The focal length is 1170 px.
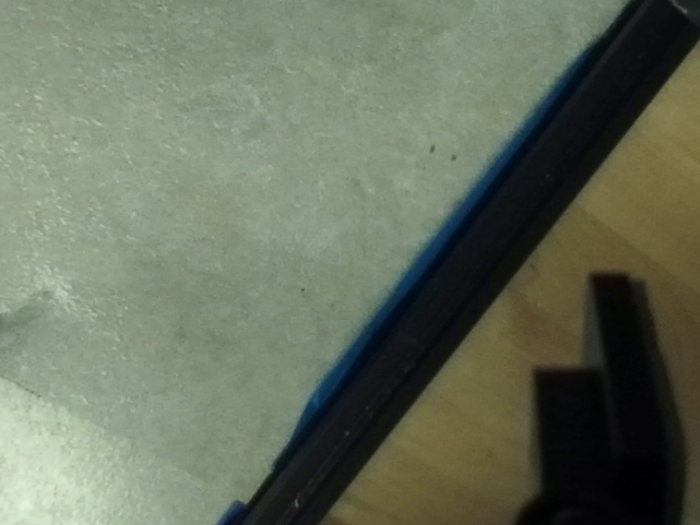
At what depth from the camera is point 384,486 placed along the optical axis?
0.41m

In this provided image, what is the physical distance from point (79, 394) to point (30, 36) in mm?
116

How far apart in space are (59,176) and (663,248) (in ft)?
0.65

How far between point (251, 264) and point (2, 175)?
7.8 centimetres

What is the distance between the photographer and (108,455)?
0.40 metres

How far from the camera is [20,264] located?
37.4 centimetres

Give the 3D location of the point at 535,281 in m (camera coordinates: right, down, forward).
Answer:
(0.063, 0.006, 0.388)

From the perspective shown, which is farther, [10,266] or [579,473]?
[10,266]

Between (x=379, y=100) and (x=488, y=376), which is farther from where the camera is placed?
(x=488, y=376)

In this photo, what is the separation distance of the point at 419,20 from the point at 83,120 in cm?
10.5

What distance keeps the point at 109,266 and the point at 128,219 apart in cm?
1.7

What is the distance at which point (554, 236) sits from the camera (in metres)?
0.38

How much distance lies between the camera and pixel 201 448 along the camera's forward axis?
40.2cm

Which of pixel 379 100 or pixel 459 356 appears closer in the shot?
pixel 379 100

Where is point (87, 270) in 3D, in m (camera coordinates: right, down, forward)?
(-0.080, 0.003, 0.376)

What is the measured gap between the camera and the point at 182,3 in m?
0.35

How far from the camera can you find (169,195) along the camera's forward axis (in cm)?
37.0

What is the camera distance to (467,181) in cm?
37.7

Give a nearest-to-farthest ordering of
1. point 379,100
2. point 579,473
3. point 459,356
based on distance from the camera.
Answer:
point 579,473 → point 379,100 → point 459,356

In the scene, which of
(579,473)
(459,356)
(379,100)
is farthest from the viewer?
(459,356)

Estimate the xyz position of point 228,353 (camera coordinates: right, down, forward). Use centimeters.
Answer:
(-3.9, 3.0, 39.0)

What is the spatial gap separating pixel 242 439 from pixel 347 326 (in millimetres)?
54

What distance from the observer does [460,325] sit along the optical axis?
37.7 centimetres
